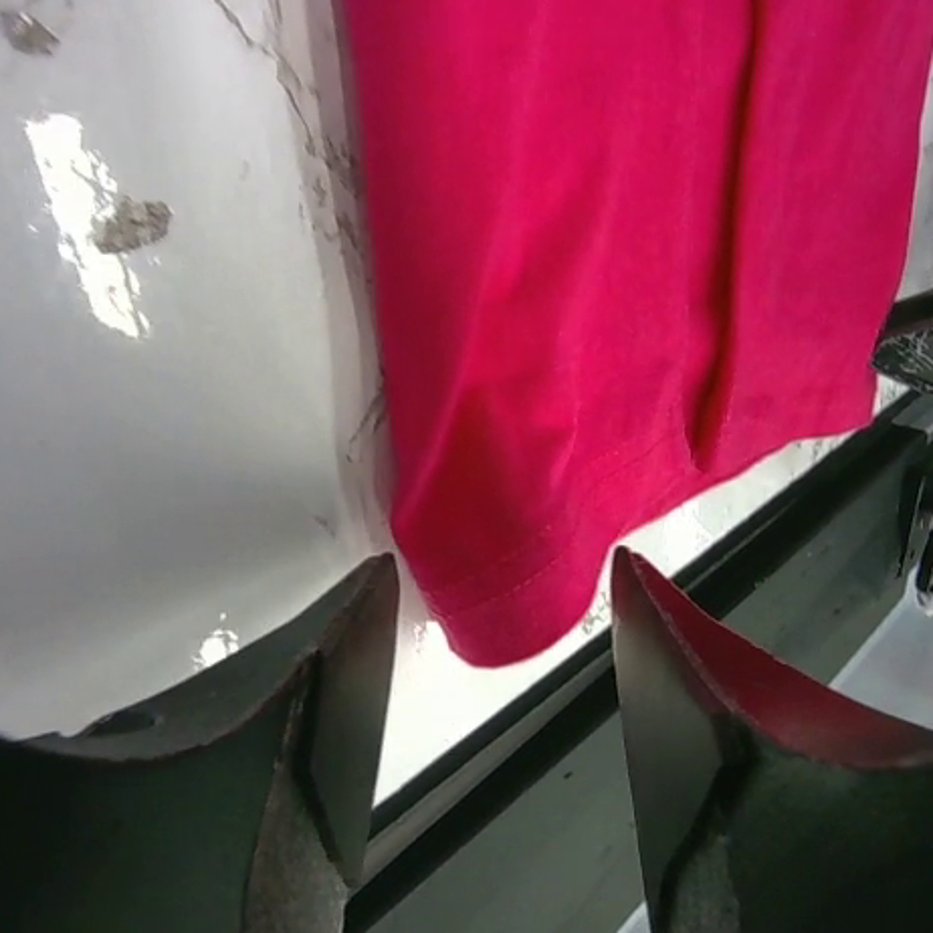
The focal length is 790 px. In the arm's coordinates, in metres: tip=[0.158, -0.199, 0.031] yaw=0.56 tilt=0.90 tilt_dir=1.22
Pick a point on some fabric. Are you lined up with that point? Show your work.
Fabric: at (643, 186)
Where the gripper would land if lowered vertically: (456, 545)
Gap right in the picture ≈ 0.063 m
Gap up in the picture ≈ 0.066 m
Picture right, in the arm's axes = (cos(yaw), sin(yaw)) = (cos(0.56), sin(0.56)) = (0.847, 0.531)
Picture up, in the arm's axes = (-sin(yaw), cos(yaw)) = (-0.531, 0.847)
Move = gap right * picture right + gap up * picture up = 0.063 * (0.847, 0.531) + 0.066 * (-0.531, 0.847) = (0.018, 0.089) m
Goal = tip + move = (0.158, -0.199) + (0.018, 0.089) = (0.176, -0.110) m
Length of the move = sqrt(0.018^2 + 0.089^2) = 0.091 m
Lined up (within 0.02 m)? 0.091 >= 0.02, so no
